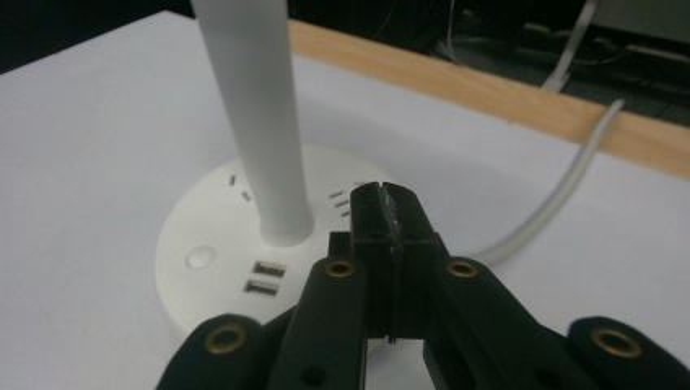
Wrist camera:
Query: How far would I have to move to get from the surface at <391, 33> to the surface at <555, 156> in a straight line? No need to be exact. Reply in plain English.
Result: Estimated: 149 cm.
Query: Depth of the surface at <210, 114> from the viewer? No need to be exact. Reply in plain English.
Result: It's 27 cm away.
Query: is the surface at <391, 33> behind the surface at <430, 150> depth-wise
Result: Yes
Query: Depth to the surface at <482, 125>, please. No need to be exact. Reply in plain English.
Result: I'd say 25 cm.
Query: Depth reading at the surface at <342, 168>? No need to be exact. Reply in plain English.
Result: 18 cm or so.
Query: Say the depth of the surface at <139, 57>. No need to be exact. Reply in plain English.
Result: It's about 34 cm away.
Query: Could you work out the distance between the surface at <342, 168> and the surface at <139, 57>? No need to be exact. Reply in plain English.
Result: They're about 28 cm apart.
